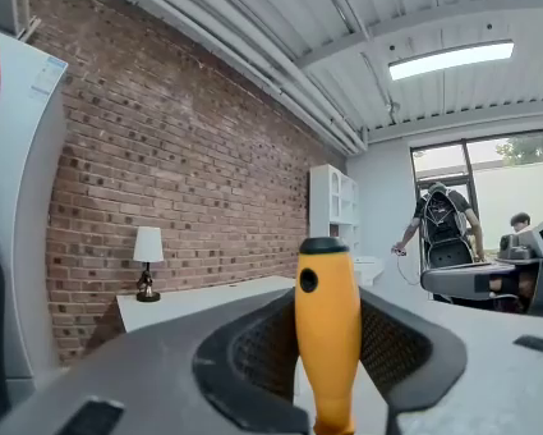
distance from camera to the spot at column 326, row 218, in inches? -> 81.9 inches
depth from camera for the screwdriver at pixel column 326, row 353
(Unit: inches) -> 2.8 inches
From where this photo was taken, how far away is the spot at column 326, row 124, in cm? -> 227.5 centimetres
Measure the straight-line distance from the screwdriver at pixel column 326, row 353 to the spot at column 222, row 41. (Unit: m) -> 1.922 metres
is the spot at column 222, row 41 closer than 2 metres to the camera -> yes
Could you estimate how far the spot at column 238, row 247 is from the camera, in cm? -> 161.1 centimetres
